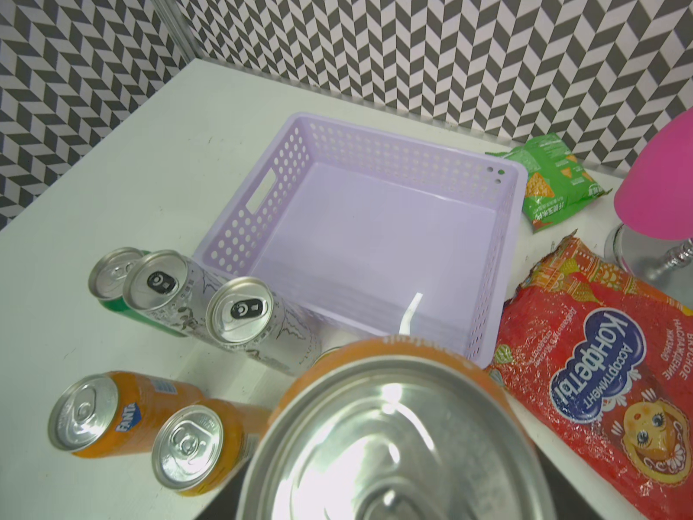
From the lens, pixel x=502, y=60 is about 40cm away.
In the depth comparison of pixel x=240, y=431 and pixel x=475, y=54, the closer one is pixel x=240, y=431.
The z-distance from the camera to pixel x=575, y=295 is 30cm.
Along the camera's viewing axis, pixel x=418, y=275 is 39cm out.
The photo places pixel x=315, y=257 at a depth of 42cm.
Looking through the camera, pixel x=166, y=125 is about 60cm away.
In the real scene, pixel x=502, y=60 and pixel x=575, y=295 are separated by 32cm, point to point.
